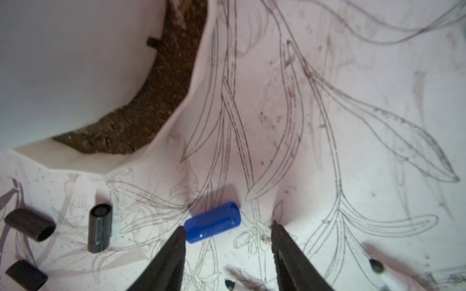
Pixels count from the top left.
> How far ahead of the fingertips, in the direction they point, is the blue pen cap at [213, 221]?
6 mm
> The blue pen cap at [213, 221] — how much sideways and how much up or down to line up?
8 mm left; 4 mm up
